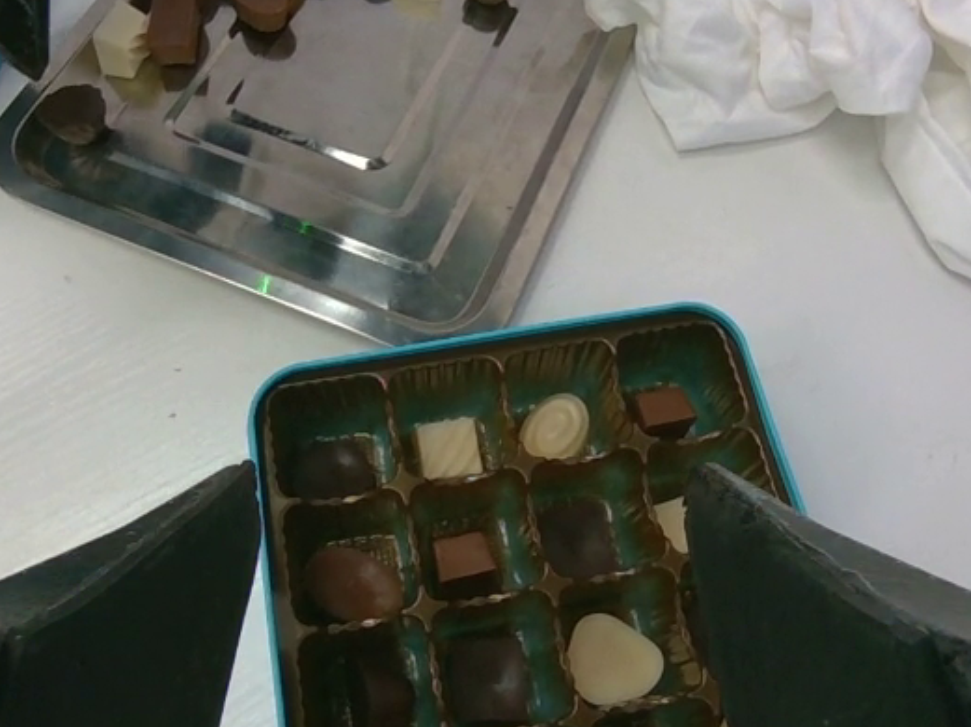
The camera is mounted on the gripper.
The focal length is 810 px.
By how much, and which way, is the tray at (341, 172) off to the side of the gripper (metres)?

left 0.064

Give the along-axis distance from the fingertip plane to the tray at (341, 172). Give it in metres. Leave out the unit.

0.242

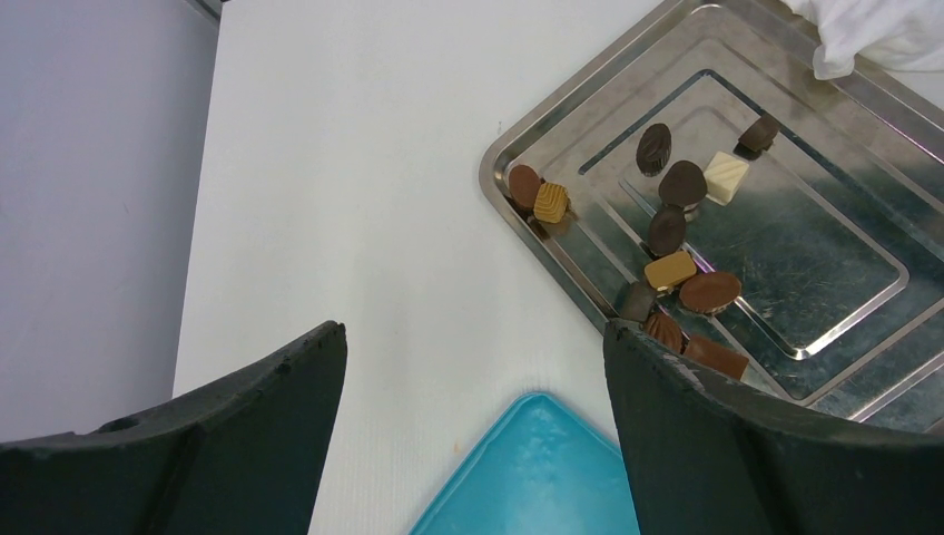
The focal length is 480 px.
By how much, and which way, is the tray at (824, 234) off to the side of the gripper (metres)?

right 0.232

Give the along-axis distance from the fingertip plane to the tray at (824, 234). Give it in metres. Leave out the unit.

0.136

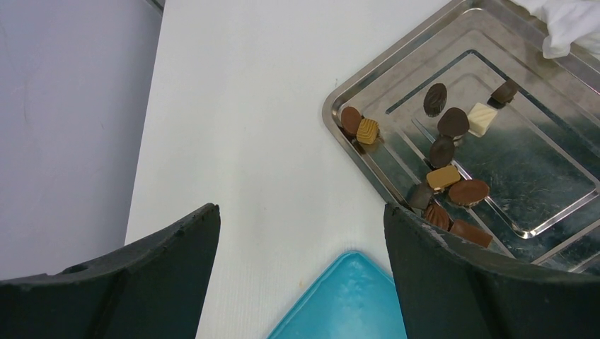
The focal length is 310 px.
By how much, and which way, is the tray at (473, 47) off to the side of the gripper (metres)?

right 0.206

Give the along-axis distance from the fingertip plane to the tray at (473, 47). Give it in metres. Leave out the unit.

0.262

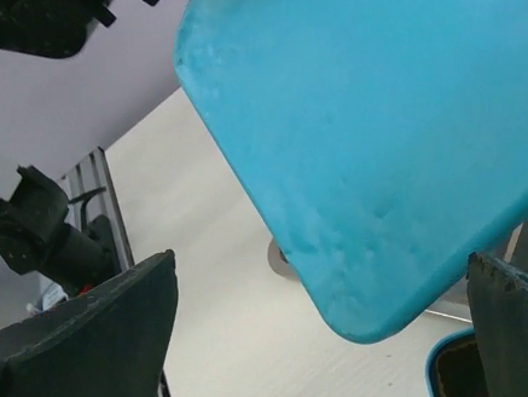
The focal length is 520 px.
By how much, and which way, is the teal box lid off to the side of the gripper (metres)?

right 0.034

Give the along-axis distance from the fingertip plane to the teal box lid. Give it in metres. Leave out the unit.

0.061

